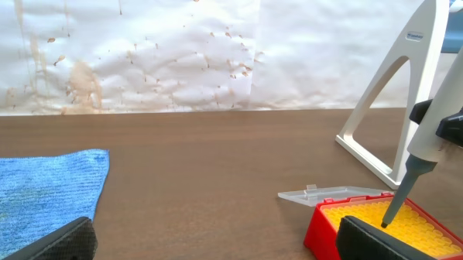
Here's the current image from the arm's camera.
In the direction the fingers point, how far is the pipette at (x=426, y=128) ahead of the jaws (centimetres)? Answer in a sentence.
Projected onto the approach axis, the distance from the fingertips to the pipette at (x=426, y=128) comes to 13.3 centimetres.
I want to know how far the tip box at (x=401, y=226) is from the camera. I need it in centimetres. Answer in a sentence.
In camera coordinates, the tip box at (x=401, y=226) has a depth of 26.3 centimetres.
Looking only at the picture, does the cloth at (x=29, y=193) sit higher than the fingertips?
Yes.
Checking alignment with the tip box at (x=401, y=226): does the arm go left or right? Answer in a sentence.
Relative to the end effector, the tip box at (x=401, y=226) falls on the right.
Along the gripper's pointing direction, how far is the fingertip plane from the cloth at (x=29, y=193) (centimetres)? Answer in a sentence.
Counting only the direction the gripper points, the cloth at (x=29, y=193) is ahead of the jaw tips by 18.1 centimetres.
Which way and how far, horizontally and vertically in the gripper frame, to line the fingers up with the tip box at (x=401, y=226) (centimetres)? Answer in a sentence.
Aligning the claw with the tip box at (x=401, y=226) in the end effector's frame takes 19.3 centimetres to the right and 12.5 centimetres down.
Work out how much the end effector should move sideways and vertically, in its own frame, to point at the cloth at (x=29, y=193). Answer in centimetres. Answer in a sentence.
Aligning the claw with the cloth at (x=29, y=193) in the end effector's frame takes 25.7 centimetres to the left and 14.0 centimetres down.
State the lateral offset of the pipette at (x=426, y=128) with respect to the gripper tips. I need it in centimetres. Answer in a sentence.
The lateral move that lines the hand up with the pipette at (x=426, y=128) is 17.3 centimetres to the right.
